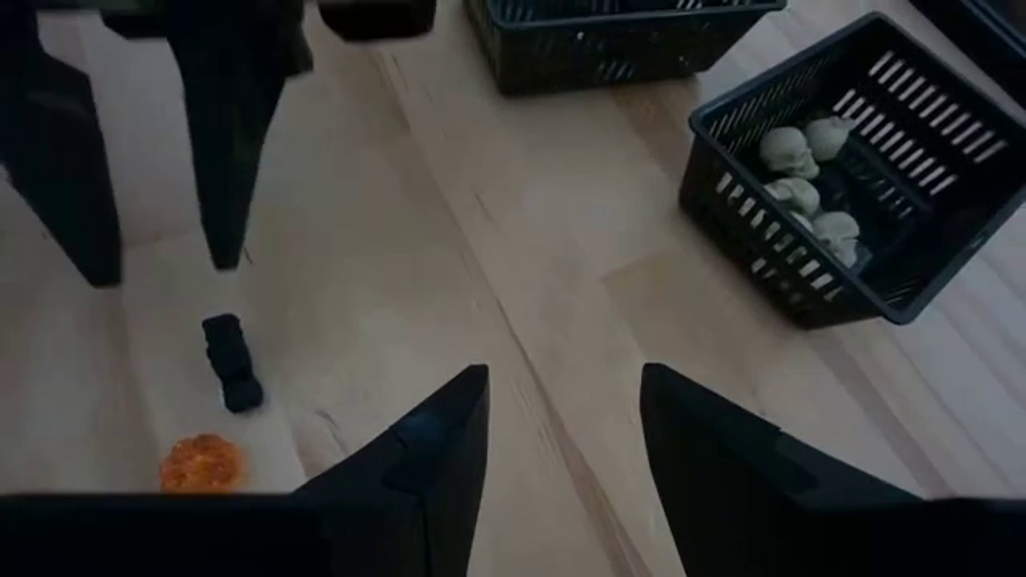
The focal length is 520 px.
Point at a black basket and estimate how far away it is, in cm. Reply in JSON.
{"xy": [924, 177], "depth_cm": 27.8}
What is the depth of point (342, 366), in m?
0.198
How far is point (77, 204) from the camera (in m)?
0.147
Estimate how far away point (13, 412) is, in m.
0.174
